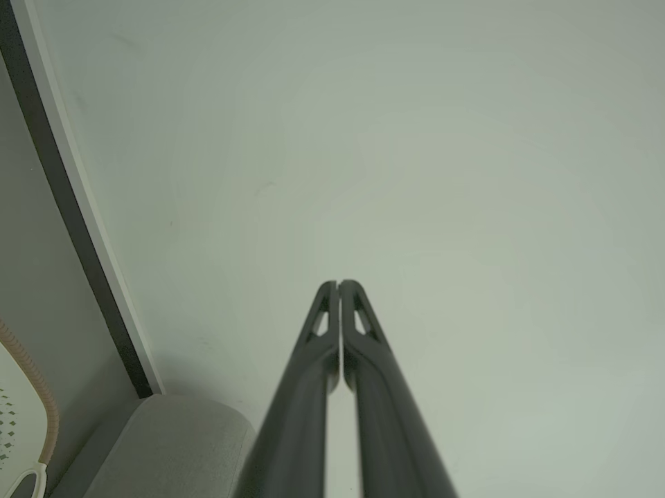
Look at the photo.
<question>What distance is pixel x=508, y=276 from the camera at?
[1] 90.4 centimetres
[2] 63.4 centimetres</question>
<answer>2</answer>
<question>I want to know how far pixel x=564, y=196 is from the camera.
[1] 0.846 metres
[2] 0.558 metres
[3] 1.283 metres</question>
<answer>2</answer>
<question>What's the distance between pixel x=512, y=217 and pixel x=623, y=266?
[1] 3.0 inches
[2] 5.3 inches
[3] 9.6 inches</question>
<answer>3</answer>
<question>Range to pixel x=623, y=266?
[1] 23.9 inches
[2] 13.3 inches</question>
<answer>1</answer>
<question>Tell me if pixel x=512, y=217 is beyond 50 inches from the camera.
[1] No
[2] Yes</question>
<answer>1</answer>
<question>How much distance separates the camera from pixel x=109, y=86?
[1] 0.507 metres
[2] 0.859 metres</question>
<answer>1</answer>
